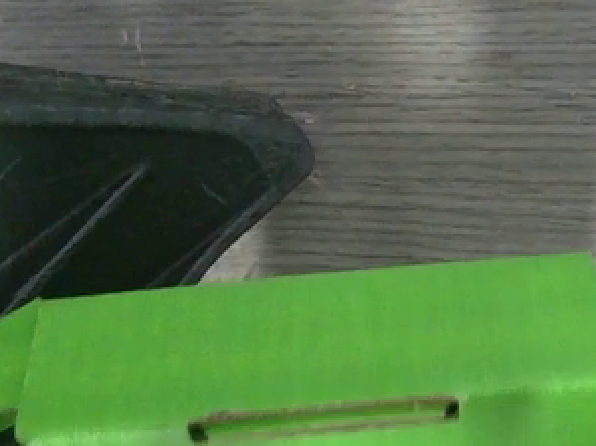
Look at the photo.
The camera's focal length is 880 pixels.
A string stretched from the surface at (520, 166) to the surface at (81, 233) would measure 9 cm.
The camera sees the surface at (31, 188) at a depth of 15 cm.
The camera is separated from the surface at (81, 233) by 16 cm.
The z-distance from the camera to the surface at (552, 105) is 17 cm.
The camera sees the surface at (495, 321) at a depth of 11 cm.
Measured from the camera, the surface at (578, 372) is 11 cm away.
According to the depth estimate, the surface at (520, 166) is 18 cm from the camera.
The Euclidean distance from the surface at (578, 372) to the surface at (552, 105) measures 8 cm.
